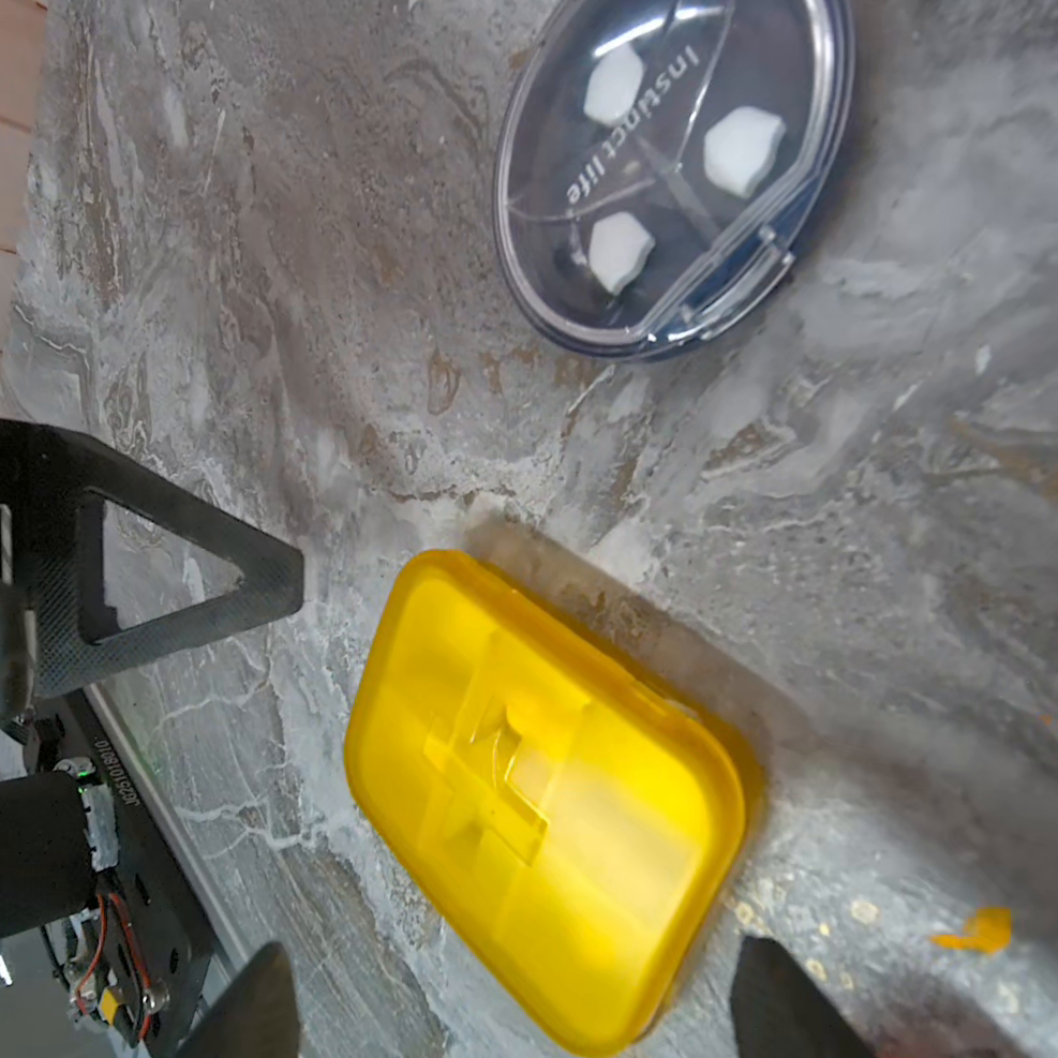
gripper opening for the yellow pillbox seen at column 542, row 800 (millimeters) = 97
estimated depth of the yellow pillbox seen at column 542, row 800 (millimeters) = 149
